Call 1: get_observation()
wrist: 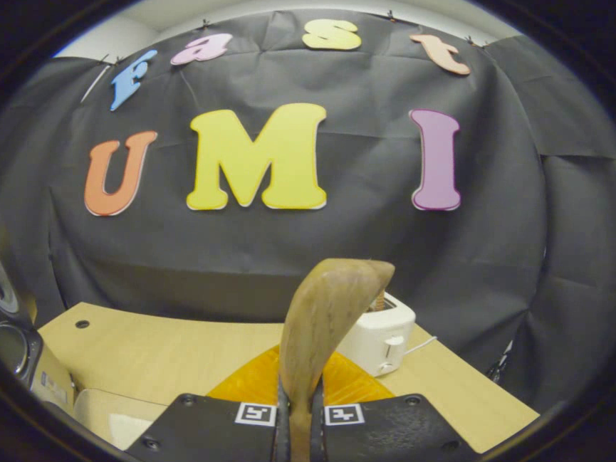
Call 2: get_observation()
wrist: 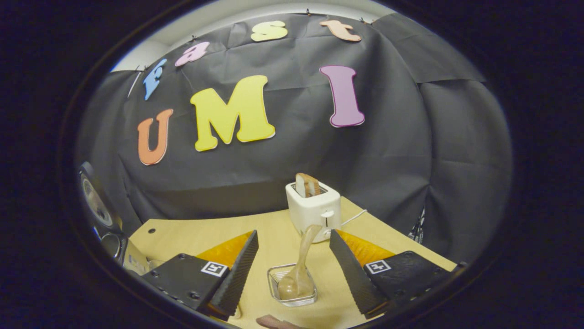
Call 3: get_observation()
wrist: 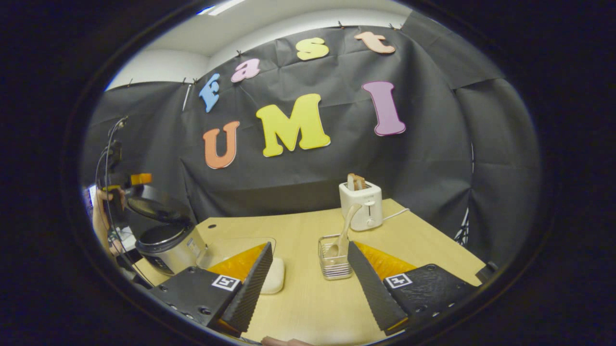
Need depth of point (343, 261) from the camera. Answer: Point (343, 261) sits about 282 mm away.
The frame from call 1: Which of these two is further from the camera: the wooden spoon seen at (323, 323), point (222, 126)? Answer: Point (222, 126), by depth.
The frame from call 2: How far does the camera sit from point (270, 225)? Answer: I'd estimate 543 mm.
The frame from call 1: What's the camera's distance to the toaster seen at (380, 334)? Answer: Somewhere near 326 mm.
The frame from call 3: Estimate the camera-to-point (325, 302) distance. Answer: I'd estimate 228 mm.
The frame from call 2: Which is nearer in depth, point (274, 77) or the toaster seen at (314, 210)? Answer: The toaster seen at (314, 210) is closer to the camera.
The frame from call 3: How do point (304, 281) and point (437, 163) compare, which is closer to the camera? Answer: point (304, 281)
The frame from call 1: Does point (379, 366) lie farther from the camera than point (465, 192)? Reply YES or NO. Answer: NO
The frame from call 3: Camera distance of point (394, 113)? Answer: It's roughly 552 mm from the lens.
